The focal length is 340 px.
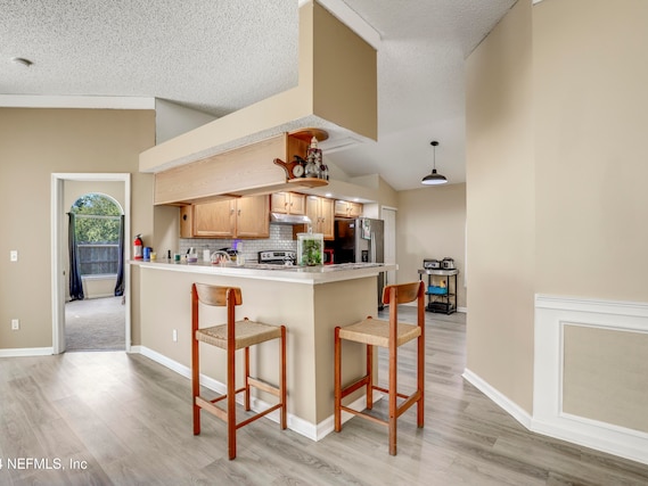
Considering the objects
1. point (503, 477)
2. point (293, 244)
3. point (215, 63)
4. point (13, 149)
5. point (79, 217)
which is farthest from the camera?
point (79, 217)

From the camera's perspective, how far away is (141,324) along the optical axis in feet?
13.1

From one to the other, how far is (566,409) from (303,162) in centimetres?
247

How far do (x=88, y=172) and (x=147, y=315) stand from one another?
1838 millimetres

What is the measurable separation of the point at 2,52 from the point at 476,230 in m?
4.56

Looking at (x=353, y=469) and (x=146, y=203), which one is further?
(x=146, y=203)

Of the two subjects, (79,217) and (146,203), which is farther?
(79,217)

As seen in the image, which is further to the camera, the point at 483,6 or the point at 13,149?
the point at 13,149

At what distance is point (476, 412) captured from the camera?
2.53m

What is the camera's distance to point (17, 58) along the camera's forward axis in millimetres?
3131

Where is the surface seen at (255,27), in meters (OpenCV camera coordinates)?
(-0.55, -1.73, 2.71)

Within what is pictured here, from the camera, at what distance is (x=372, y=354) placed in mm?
2721

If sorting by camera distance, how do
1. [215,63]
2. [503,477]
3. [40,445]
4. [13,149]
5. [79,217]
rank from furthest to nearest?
[79,217] > [13,149] > [215,63] > [40,445] > [503,477]

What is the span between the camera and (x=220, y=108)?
4.44 metres

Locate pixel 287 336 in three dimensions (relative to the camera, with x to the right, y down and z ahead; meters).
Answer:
(-0.26, 0.66, 2.38)

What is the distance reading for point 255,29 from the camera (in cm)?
273

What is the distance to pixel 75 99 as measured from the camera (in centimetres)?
395

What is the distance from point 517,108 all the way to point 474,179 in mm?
730

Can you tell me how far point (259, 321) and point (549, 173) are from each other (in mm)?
2286

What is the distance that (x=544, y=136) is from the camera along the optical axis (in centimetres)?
224

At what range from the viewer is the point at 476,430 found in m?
2.28

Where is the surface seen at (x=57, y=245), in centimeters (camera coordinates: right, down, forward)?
(-313, 3, 397)

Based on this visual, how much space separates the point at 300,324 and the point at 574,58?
8.11ft
